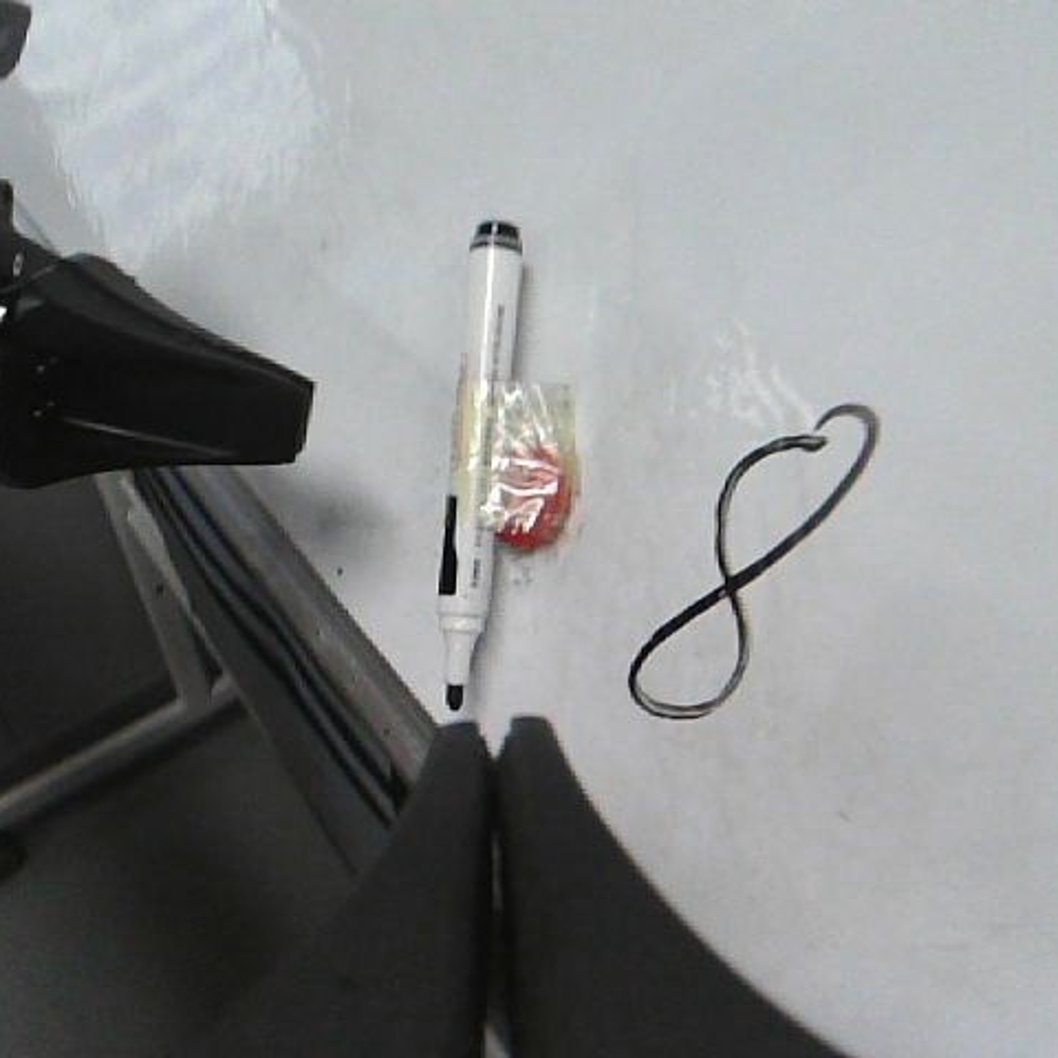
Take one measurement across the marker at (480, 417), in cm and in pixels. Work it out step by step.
True size: about 14.5 cm
Opposite edges: (454, 708), (499, 221)
Size in pixels = sqrt((499 - 454)^2 + (708 - 221)^2) = 489 px
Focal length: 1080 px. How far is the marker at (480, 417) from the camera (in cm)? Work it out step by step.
Distance = focal length * true size / size in pixels = 1080 * 14.5 / 489 = 32.0 cm
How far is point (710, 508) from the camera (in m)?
0.281
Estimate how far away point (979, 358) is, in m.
0.239
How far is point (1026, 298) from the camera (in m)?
0.234
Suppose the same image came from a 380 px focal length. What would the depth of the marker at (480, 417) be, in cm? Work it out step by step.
Distance = focal length * true size / size in pixels = 380 * 14.5 / 489 = 11.3 cm
